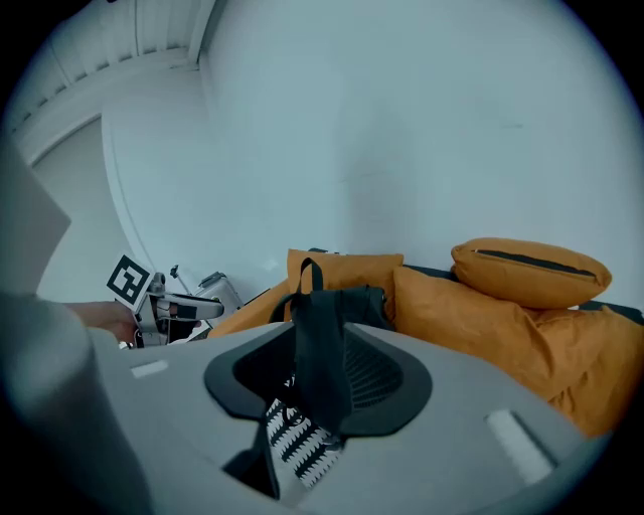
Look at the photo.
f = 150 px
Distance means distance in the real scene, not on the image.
Measured point to point, pixel (218, 144) and pixel (279, 273) are 54 inches apart.
Measured point to point, pixel (246, 199) and pixel (211, 251) are 23 inches apart.
Measured point to point, pixel (202, 235) and pixel (379, 215) are 56 inches apart.
From the lens, pixel (279, 273) is about 56 inches away.
